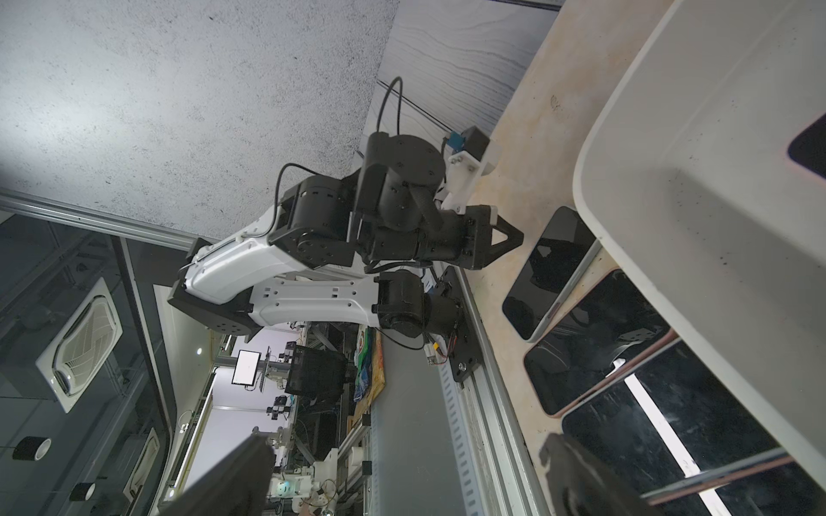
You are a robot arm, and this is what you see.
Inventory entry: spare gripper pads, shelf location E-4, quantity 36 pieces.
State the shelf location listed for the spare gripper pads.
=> The spare gripper pads are listed at shelf location E-4.
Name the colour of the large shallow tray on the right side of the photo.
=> White or off-white
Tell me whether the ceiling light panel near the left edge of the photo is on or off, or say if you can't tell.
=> It's hard to tell from this photo whether the panel is on or off.
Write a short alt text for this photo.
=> Robot arm beside phones and a pale tray
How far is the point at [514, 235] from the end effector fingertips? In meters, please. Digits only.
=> 0.299
